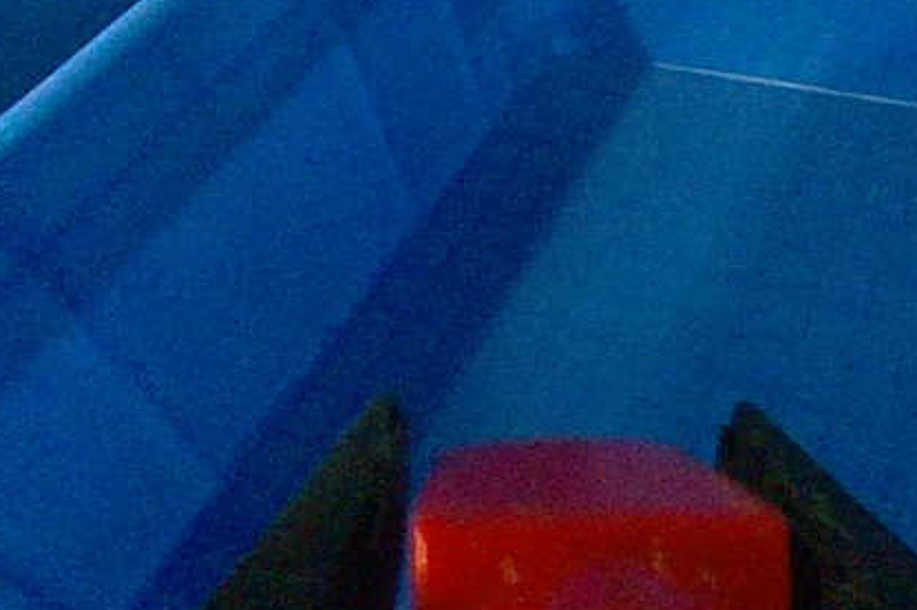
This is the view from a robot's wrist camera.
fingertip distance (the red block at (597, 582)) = 2.8 cm
